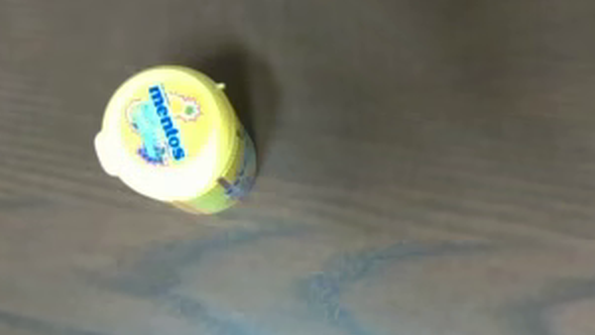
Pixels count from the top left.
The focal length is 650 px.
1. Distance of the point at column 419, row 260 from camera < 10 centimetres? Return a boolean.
false
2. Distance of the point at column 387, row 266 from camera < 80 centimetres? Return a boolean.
true
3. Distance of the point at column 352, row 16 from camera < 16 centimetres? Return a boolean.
false
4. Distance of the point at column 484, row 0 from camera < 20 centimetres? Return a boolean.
false
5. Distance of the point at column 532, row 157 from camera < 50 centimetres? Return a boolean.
true
